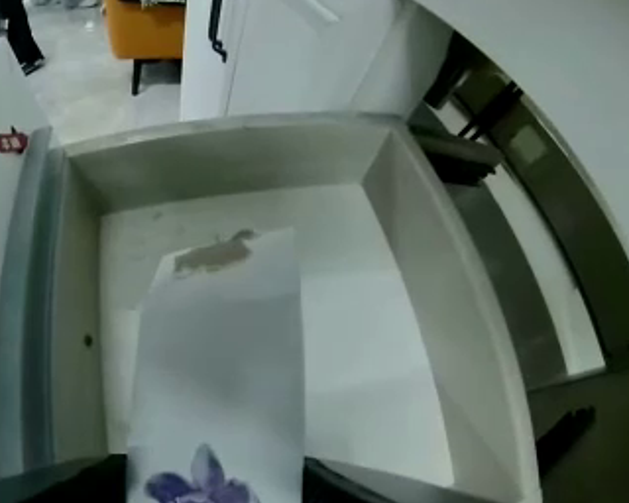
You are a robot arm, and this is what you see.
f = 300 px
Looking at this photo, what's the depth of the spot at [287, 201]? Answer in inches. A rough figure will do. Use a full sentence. From the lens, the spot at [287, 201] is about 9 inches away.
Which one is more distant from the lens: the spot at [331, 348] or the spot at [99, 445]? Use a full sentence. Looking at the spot at [331, 348] and the spot at [99, 445], the one further back is the spot at [331, 348].
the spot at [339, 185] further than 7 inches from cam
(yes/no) yes
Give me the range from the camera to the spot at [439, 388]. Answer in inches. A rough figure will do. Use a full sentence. The camera's distance to the spot at [439, 388] comes out to 7 inches.
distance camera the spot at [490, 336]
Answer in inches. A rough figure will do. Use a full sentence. The range from the camera to the spot at [490, 336] is 6 inches.
